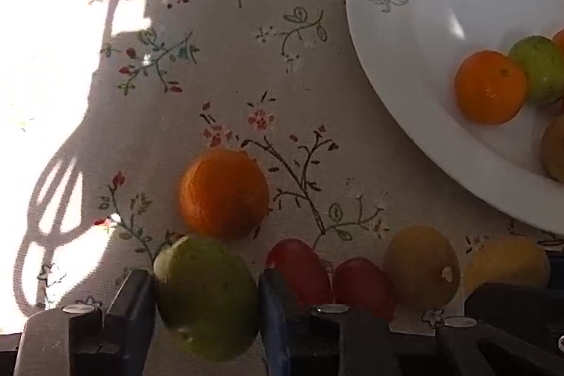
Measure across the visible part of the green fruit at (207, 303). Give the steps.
True size: about 3.1 cm
Opposite edges: (201, 238), (213, 360)
Apparent size = sqrt((213 - 201)^2 + (360 - 238)^2) = 123 px
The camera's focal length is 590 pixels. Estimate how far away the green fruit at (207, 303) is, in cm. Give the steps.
Distance from the camera = focal length * true size / apparent size = 590 * 3.1 / 123 = 14.9 cm
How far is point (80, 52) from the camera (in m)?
0.25
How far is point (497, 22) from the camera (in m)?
0.28
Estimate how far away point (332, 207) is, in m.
0.22
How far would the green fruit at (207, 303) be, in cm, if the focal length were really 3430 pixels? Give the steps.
Distance from the camera = focal length * true size / apparent size = 3430 * 3.1 / 123 = 86.4 cm
